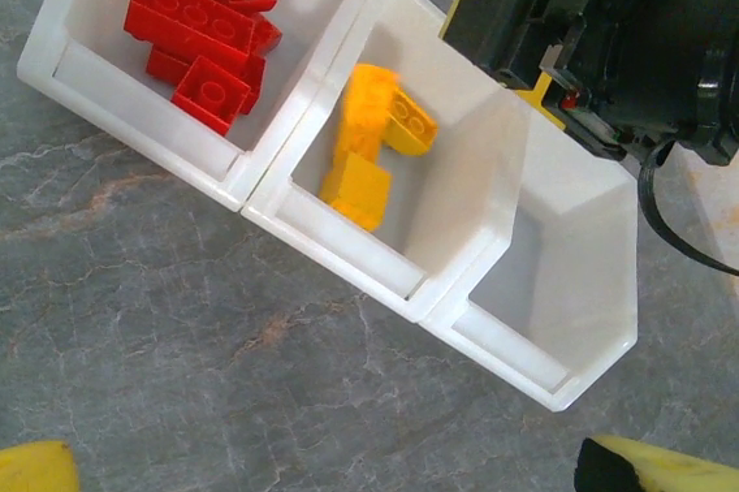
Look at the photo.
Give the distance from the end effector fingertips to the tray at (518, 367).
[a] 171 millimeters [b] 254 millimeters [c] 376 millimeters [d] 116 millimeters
[b]
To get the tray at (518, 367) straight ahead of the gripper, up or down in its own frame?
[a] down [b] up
[a]
